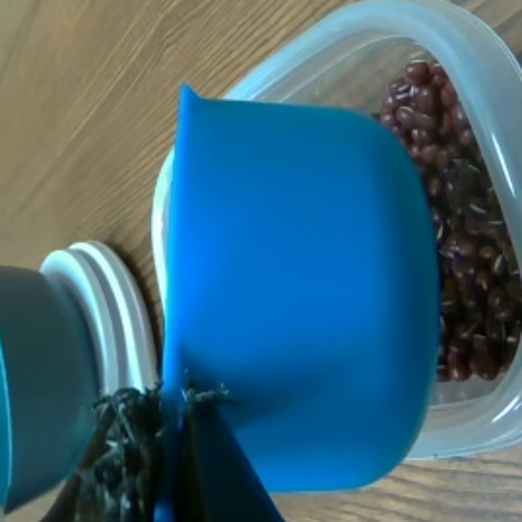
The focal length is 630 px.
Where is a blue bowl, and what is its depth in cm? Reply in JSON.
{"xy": [18, 334], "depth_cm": 37.0}
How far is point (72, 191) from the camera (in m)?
0.532
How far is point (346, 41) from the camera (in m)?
0.173
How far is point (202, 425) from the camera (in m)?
0.079
